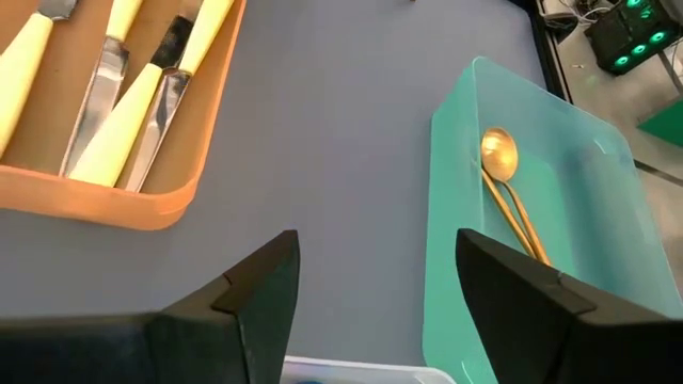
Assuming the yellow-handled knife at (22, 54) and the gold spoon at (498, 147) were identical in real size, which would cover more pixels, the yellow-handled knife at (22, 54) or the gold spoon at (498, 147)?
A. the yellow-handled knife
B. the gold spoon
A.

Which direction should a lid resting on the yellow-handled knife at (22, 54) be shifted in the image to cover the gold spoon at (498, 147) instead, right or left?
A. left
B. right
B.

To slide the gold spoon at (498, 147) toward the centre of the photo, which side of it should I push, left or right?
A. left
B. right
B.

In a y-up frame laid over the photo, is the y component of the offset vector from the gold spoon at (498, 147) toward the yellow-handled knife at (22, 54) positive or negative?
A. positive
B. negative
A.

